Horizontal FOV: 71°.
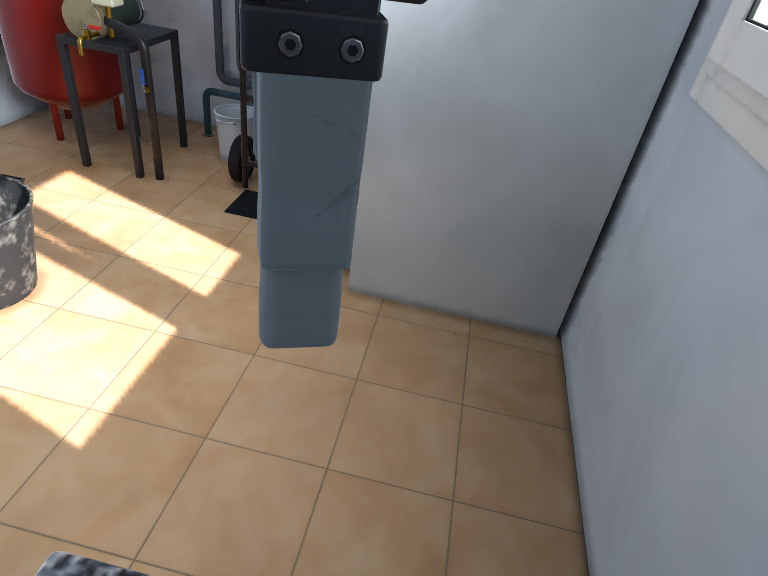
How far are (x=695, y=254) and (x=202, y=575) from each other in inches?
48.54

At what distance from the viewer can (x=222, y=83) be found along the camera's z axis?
9.894 feet

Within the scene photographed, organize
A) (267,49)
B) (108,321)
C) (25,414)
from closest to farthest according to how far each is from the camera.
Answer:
(267,49), (25,414), (108,321)

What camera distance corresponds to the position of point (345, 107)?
103 millimetres

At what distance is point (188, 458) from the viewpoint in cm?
136.6

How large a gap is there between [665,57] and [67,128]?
2.85 meters

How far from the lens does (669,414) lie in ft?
3.45

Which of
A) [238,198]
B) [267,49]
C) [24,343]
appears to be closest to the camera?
[267,49]

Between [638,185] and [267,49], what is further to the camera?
[638,185]

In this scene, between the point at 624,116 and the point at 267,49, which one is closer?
the point at 267,49

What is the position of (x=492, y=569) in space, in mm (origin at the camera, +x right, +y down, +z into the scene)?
(251, 652, 1238)

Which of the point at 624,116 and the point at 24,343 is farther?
the point at 24,343

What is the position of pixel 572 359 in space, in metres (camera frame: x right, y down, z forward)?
(0.623, 0.236, 1.766)

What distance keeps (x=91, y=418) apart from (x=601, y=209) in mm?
1588

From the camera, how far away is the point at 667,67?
1.41 m

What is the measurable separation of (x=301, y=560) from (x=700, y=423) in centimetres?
86.8

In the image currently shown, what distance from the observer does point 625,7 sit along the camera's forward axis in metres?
1.35

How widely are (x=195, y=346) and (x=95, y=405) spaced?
32.8cm

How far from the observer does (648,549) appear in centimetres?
101.8

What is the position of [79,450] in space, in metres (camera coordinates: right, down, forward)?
(-0.765, 0.408, 1.343)

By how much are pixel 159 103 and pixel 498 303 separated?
7.931 ft

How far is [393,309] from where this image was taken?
1.97 metres

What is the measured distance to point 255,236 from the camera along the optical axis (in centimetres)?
225.0
